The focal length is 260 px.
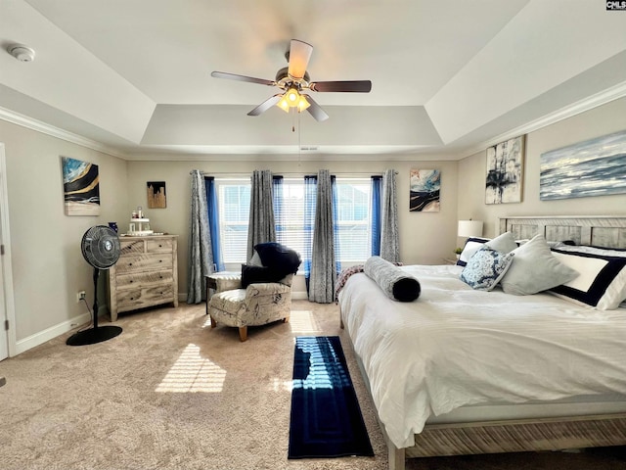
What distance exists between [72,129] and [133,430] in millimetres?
3205

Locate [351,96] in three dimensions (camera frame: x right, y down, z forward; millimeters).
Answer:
(444, -1590, 2979)

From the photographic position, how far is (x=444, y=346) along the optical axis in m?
1.28

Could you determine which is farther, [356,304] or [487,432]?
[356,304]

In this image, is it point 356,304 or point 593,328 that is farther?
point 356,304

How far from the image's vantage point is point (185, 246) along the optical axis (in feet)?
14.0

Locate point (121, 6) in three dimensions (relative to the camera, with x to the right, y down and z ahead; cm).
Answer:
(-127, -152, 173)

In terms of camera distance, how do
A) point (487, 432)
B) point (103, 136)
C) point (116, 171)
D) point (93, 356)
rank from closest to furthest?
point (487, 432) → point (93, 356) → point (103, 136) → point (116, 171)

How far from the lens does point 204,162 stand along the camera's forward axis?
4156 millimetres

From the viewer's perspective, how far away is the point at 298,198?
4254 mm

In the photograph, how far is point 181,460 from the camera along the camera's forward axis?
57.3 inches

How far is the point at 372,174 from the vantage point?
422 cm

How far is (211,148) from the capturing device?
3693 millimetres

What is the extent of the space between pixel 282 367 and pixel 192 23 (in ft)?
9.32

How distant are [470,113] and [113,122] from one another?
401 centimetres

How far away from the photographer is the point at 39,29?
1841 mm

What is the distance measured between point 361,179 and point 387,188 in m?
0.45

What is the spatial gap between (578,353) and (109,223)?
15.2 feet

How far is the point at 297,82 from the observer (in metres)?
2.03

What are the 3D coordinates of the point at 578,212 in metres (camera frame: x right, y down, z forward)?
(2.42, -0.20, 2.37)

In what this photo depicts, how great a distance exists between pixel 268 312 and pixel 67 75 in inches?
114

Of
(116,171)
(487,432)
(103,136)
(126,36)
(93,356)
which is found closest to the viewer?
(487,432)

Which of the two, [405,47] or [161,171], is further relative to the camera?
[161,171]
